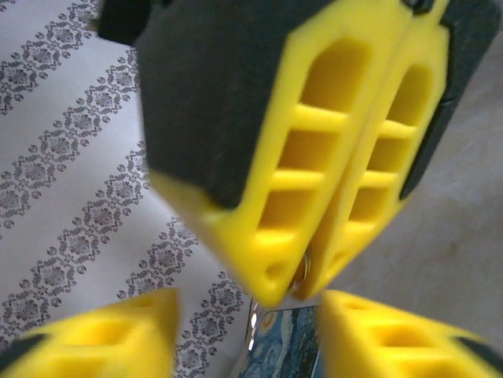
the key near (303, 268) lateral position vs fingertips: Right: 1.2cm
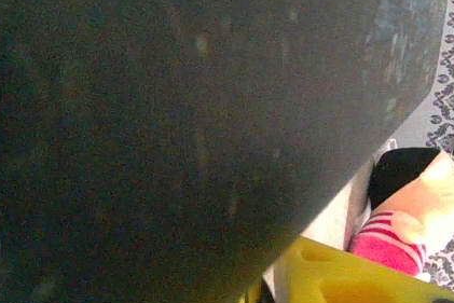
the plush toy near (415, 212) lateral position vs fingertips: Right: 18.5cm
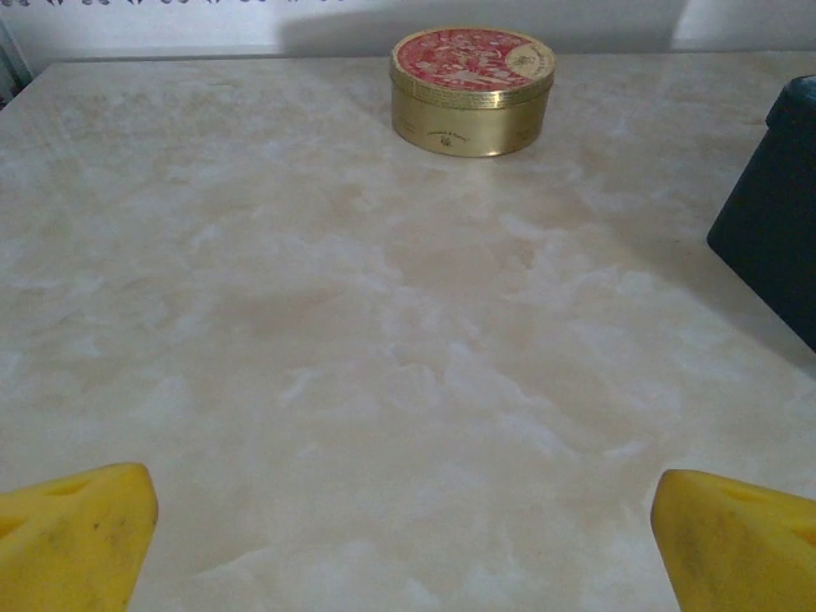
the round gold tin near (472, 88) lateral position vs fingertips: Right: 3.7cm
